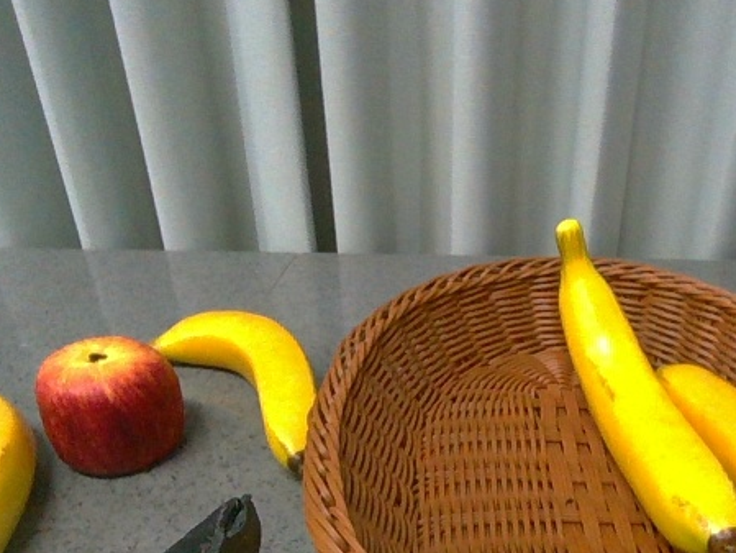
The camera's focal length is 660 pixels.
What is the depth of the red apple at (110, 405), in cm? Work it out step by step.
Real size: about 7.5 cm
Opposite edges: (95, 336), (126, 472)
Apparent size = sqrt((126 - 95)^2 + (472 - 336)^2) = 139 px
Distance from the camera = focal length * real size / apparent size = 660 * 7.5 / 139 = 35.6 cm
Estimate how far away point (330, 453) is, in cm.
26.2
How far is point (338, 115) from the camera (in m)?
0.589
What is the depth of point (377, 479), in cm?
30.1
